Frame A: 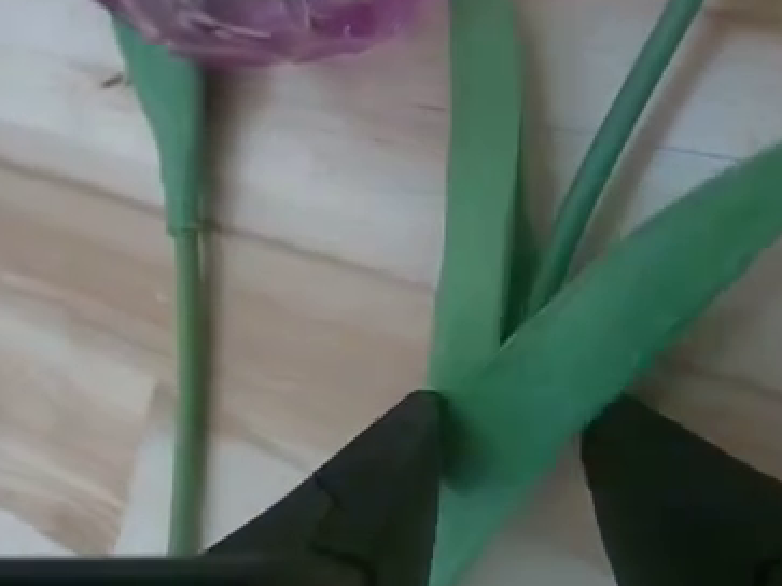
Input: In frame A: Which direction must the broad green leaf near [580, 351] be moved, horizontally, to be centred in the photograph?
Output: Left
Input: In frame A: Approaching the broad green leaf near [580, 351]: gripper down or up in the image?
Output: Up
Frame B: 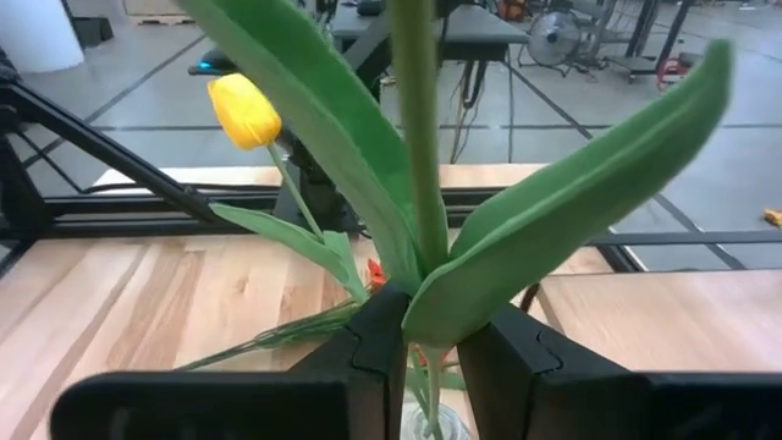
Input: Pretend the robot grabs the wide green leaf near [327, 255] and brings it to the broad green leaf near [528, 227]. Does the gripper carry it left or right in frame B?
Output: Right
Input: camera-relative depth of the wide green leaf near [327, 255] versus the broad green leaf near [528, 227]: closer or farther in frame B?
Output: Farther
